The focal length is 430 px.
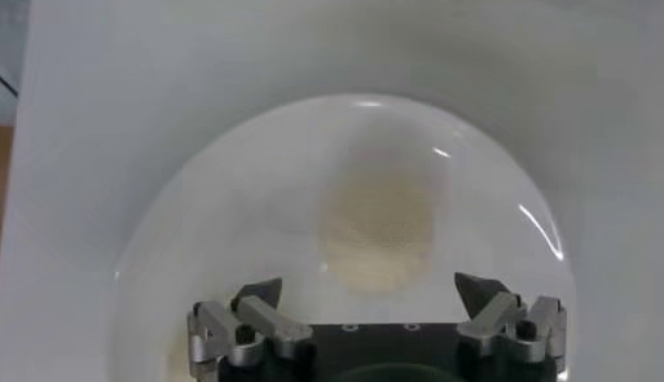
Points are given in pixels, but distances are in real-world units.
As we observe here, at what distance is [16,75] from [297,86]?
701 mm

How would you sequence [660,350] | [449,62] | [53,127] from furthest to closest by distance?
[660,350]
[449,62]
[53,127]

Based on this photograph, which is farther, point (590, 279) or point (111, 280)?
point (590, 279)

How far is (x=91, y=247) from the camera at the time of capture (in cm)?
27.4

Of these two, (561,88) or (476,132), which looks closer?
(476,132)

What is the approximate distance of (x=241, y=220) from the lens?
0.907ft

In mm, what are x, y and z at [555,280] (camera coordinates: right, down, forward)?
(162, 64, 299)

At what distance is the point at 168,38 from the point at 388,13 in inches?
5.78

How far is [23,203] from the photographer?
26.7 cm

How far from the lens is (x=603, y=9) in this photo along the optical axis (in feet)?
1.04

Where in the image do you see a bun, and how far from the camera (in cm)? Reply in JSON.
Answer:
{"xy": [377, 232], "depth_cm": 29.4}

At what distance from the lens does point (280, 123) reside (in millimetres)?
264

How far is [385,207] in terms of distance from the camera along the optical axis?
0.960 ft

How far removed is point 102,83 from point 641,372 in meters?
0.46

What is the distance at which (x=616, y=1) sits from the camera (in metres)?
0.32

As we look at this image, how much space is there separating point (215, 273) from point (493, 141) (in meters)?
0.20

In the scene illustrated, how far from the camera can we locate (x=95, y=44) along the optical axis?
0.27 meters

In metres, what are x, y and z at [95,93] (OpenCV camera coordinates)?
(-0.147, -0.060, 0.269)
